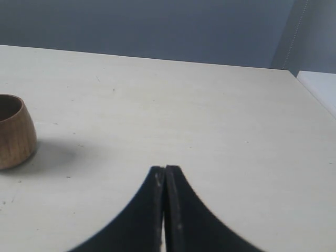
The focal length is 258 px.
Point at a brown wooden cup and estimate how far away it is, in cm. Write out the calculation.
Location: (15, 132)
Opposite edges: (18, 97), (18, 164)
Apparent size = 164 - 97 = 67 px
Physical size ≈ 8.5 cm
Distance = focal length × physical size / apparent size = 258 × 8.5 / 67 = 32.7 cm
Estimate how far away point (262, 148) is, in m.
0.417
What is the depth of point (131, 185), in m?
0.329
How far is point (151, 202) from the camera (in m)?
0.084
